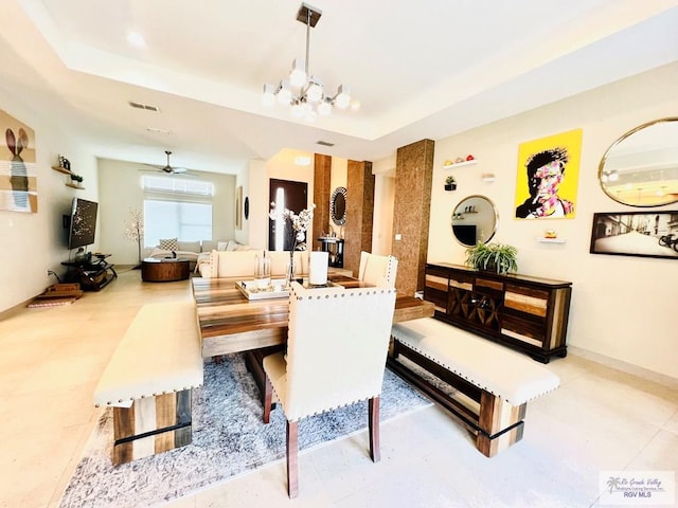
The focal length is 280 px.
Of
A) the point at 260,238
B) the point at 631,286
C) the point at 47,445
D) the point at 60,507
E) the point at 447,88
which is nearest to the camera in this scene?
the point at 60,507

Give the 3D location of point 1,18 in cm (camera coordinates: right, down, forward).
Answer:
(-247, -173, 203)

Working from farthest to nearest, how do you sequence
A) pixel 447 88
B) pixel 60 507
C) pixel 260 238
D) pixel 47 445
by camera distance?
pixel 260 238 → pixel 447 88 → pixel 47 445 → pixel 60 507

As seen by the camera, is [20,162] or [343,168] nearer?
[20,162]

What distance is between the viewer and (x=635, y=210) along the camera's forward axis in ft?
8.08

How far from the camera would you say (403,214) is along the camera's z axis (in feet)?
15.9

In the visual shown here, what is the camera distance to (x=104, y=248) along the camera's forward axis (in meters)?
7.33

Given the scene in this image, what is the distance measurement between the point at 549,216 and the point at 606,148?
2.48 ft

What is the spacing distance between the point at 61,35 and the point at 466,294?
4816 mm

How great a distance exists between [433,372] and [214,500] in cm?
153

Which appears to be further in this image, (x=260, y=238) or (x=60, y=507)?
(x=260, y=238)

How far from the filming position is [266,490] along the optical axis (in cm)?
130

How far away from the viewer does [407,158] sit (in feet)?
15.5

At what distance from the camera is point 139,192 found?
7.59m

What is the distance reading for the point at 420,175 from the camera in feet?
14.7

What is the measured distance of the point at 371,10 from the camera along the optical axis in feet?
7.02

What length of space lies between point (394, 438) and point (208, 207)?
8.36 m

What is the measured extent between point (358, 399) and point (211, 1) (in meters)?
2.93

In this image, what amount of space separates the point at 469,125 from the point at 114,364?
4.32 metres

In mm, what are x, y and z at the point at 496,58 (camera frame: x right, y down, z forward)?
(1506, -1872, 2656)

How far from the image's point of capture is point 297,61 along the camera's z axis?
199 cm

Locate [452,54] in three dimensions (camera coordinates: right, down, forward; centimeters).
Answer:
(109, -191, 265)

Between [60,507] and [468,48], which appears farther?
[468,48]
